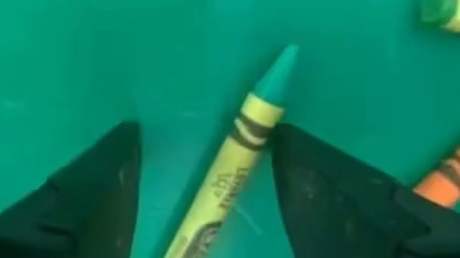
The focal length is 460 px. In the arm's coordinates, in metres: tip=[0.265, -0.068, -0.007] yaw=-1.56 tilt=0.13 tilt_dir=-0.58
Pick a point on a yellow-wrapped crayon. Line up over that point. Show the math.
Yellow-wrapped crayon: at (239, 157)
Spot straight below the gripper: (207, 142)
Offset right in the picture ≈ 0.007 m
Offset up in the picture ≈ -0.002 m
Picture right, in the arm's axes = (cos(yaw), sin(yaw)) = (cos(-1.56), sin(-1.56)) = (0.011, -1.000)
Picture up, in the arm's axes = (-sin(yaw), cos(yaw)) = (1.000, 0.011)
Move = offset right × picture right + offset up × picture up = 0.007 × (0.011, -1.000) + (-0.002) × (1.000, 0.011) = (-0.002, -0.007) m
Goal = tip + move = (0.265, -0.068) + (-0.002, -0.007) = (0.263, -0.075) m
Distance to move = √((-0.002)² + (-0.007)²) = 0.007 m
Lined up already (within 0.02 m)? 0.007 < 0.02, so yes
